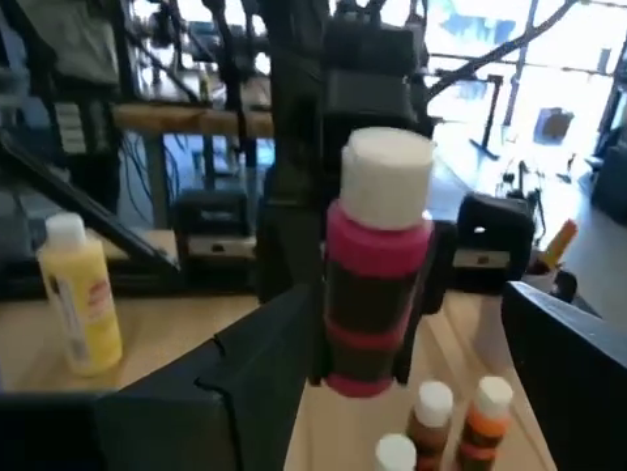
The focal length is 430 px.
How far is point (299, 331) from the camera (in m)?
0.09
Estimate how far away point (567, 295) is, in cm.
65.0
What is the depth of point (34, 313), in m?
0.50
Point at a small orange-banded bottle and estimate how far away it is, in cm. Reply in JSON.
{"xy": [489, 412], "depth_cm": 33.4}
